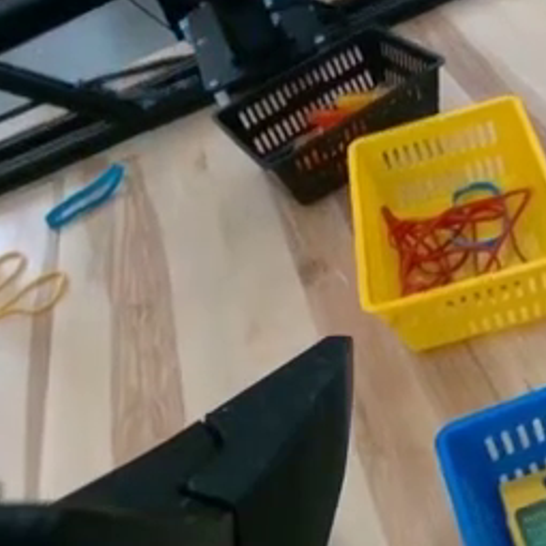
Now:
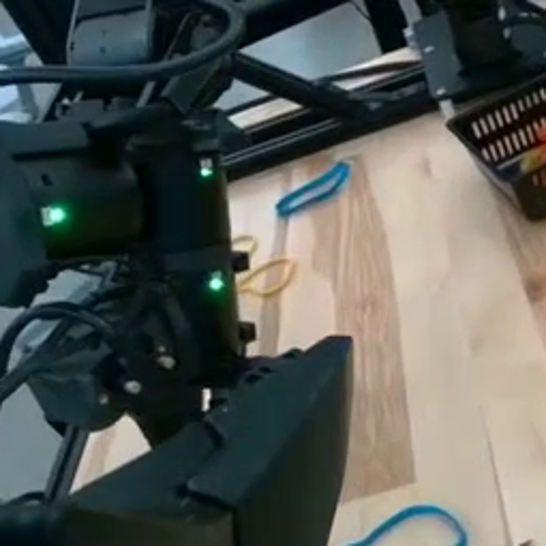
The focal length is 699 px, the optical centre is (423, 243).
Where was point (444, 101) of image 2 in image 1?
[218, 93]
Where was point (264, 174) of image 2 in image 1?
[32, 186]
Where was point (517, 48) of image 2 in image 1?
[288, 34]
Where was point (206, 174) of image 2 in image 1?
moved
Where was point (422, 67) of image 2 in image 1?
[195, 60]
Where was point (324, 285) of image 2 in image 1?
[99, 295]
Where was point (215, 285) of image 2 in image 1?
moved
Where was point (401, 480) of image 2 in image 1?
hidden
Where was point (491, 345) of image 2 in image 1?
[265, 332]
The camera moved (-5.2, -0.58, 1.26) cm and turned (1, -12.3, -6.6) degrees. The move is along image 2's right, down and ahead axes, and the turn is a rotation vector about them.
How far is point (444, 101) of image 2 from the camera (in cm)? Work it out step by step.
In image 1: (218, 93)
Lens distortion: small
Without the rotation = (218, 93) rotated by (-1, 12.3, 6.6) degrees = (391, 98)
Disparity in x = 391 - 444 = -53 px
Pixels from centre = 391 - 423 = -32 px
Depth = (focal length * move right - pixels from centre * move ahead) / disparity = (699 * (-5.2) - (-32) * 1.26) / (-53) = (-3634.8 - (-40.32)) / (-53) = -3594.48 / (-53) = 67.8 cm
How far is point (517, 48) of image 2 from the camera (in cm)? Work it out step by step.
In image 1: (288, 34)
Lens distortion: small
Without the rotation = (288, 34) rotated by (-1, 12.3, 6.6) degrees = (463, 45)
Disparity in x = 463 - 517 = -54 px
Pixels from centre = 463 - 423 = 40 px
Depth = (focal length * move right - pixels from centre * move ahead) / disparity = (699 * (-5.2) - 40 * 1.26) / (-54) = (-3634.8 - 50.4) / (-54) = -3685.2 / (-54) = 68.2 cm
